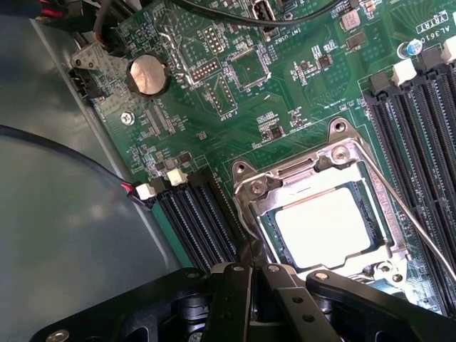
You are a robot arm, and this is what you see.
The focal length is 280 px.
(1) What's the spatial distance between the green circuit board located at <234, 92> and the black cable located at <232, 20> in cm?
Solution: Around 3.8 cm
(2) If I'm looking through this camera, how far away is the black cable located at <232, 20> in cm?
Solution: Around 11.6 cm
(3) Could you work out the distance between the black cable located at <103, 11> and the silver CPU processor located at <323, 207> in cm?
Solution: Around 14.0 cm
